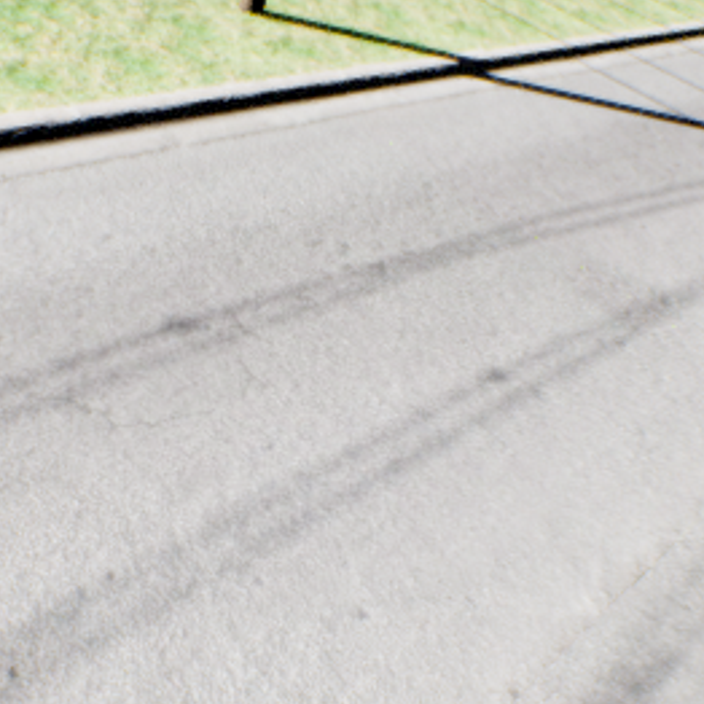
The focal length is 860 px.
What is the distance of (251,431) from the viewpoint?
399 centimetres

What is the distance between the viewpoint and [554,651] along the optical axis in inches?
138

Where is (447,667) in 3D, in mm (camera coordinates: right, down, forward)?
(355, 1224, 3282)

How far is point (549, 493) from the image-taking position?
168 inches

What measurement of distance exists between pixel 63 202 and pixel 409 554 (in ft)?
9.78

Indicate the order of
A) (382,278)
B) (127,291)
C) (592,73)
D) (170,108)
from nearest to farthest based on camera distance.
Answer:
(127,291) → (382,278) → (170,108) → (592,73)

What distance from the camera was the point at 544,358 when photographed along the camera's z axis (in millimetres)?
5214

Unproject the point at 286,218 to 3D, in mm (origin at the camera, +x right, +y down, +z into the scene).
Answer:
(-455, -848, 5651)

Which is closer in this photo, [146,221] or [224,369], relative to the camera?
[224,369]

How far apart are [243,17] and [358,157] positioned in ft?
7.66

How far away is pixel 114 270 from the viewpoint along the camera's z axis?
15.4 feet

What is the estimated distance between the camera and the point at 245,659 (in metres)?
3.04

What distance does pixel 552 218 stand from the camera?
6788mm

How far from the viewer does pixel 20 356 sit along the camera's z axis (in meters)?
3.93

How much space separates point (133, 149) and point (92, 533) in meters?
3.32

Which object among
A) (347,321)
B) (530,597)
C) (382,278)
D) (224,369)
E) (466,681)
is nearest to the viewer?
(466,681)

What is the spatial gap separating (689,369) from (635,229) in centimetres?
180

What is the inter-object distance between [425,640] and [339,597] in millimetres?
373

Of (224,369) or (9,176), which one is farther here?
(9,176)

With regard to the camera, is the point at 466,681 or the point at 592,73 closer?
the point at 466,681

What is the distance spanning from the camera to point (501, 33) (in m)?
9.90

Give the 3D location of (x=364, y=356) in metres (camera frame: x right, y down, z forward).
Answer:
(0.04, 0.03, 4.72)

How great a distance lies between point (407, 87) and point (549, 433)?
4.57 meters
